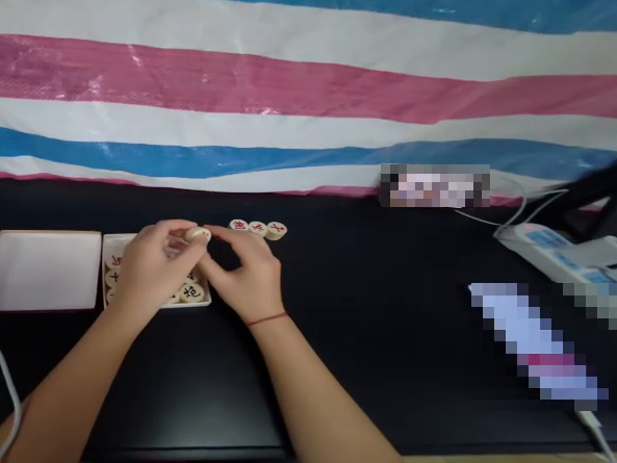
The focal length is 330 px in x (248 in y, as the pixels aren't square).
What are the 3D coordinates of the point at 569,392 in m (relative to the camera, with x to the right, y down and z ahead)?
(0.239, 0.214, 0.524)

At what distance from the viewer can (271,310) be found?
353mm

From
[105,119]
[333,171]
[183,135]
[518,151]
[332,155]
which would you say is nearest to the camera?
[105,119]

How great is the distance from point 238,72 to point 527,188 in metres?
0.57

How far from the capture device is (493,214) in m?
0.77

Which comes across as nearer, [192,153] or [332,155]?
[192,153]

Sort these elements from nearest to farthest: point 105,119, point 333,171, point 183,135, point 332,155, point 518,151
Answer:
point 105,119 < point 183,135 < point 332,155 < point 333,171 < point 518,151

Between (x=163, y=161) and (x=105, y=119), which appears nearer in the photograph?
(x=105, y=119)

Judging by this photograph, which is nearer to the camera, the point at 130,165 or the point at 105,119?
the point at 105,119

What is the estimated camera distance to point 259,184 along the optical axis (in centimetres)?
51.4

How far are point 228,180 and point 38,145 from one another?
270 mm

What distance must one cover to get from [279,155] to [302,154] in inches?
1.41

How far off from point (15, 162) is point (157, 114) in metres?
0.22

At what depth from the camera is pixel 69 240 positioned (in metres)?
0.33

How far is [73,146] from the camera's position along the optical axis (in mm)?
303

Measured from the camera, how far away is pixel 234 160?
0.41 m

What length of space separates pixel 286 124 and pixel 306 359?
0.31 meters

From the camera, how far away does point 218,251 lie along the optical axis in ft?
1.13

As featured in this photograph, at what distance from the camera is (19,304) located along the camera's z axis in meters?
0.27

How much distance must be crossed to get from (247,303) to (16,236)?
28.4cm

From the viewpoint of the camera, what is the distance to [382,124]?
1.467 ft

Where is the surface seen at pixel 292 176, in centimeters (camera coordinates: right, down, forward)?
(-2.0, -11.2, 54.2)

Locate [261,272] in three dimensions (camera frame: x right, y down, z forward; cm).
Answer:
(-4.3, 5.2, 33.5)
